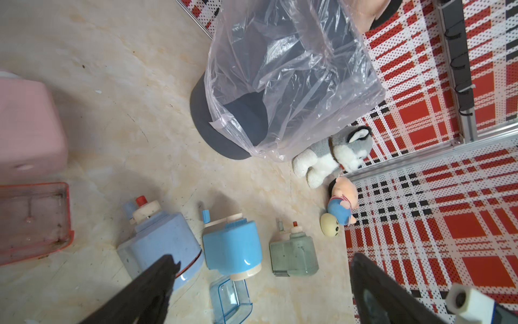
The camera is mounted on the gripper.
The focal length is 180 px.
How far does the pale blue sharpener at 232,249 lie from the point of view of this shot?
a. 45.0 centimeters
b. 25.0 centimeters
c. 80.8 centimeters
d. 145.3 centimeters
b
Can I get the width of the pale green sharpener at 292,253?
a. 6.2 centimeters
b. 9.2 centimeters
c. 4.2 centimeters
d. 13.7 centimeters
b
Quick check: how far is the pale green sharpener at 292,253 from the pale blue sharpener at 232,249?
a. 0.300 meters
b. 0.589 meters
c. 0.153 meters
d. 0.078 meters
c
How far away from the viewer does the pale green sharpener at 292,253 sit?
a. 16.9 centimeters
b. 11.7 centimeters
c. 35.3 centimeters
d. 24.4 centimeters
c
